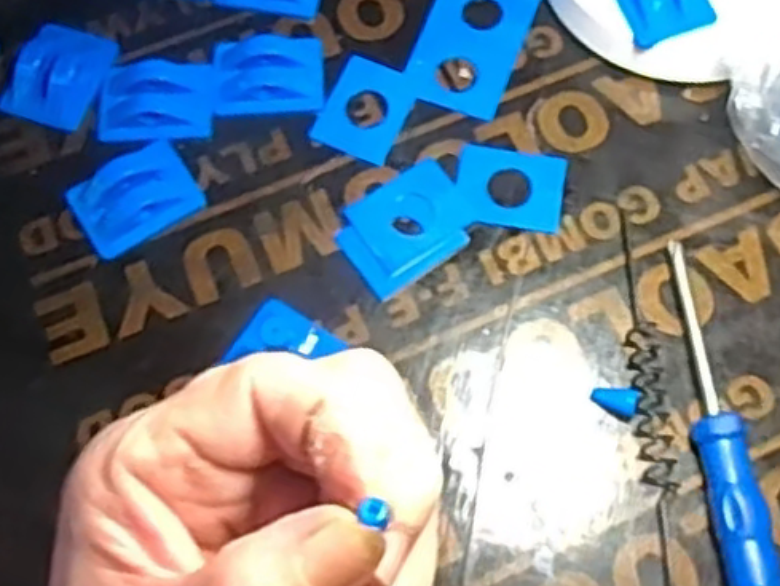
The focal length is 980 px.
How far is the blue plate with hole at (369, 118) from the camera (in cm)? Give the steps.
Edge pixels: (388, 67), (344, 155)
Physical span ≈ 3.9 cm
Span in pixels = √((388 - 344)² + (155 - 67)²) = 98 px
Depth = focal length × physical span / span in pixels = 980 × 3.9 / 98 = 39.0 cm
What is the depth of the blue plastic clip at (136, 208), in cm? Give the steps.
Edge pixels: (80, 228), (188, 168)
Physical span ≈ 4.8 cm
Span in pixels = √((188 - 80)² + (228 - 168)²) = 124 px
Depth = focal length × physical span / span in pixels = 980 × 4.8 / 124 = 37.9 cm
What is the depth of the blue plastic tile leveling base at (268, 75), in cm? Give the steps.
Edge pixels: (215, 75), (325, 75)
Physical span ≈ 4.4 cm
Span in pixels = 325 - 215 = 110 px
Depth = focal length × physical span / span in pixels = 980 × 4.4 / 110 = 39.2 cm
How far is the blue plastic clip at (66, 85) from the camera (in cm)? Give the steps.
Edge pixels: (78, 30), (40, 125)
Physical span ≈ 4.1 cm
Span in pixels = √((78 - 40)² + (125 - 30)²) = 102 px
Depth = focal length × physical span / span in pixels = 980 × 4.1 / 102 = 39.4 cm
